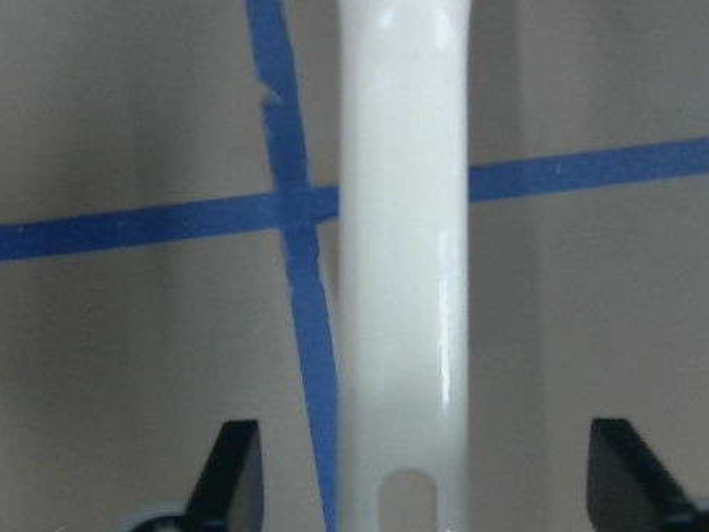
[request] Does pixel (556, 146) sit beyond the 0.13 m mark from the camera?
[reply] Yes.
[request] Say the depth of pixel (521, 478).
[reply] 23 cm.
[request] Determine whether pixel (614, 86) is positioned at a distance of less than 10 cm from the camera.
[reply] No.
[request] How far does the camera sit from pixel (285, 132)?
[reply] 20 cm.
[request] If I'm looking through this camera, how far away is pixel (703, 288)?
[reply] 21 cm.
